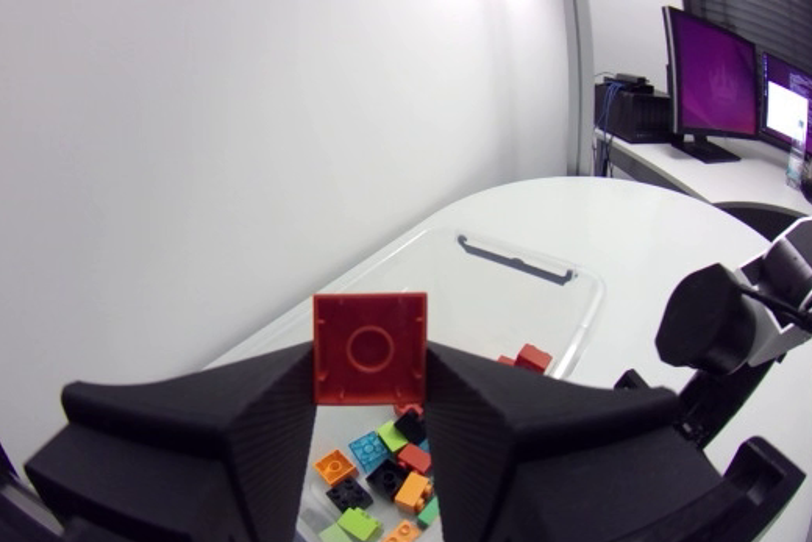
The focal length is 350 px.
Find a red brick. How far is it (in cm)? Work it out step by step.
Position in the image: (370, 347)
Opposite edges: (313, 349), (425, 349)
Size in pixels = 425 - 313 = 112 px
Real size ≈ 3.1 cm
Depth = focal length · real size / size in pixels = 350 · 3.1 / 112 = 9.7 cm
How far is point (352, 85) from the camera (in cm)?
54.0
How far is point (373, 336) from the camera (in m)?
0.096
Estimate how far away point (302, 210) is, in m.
0.548
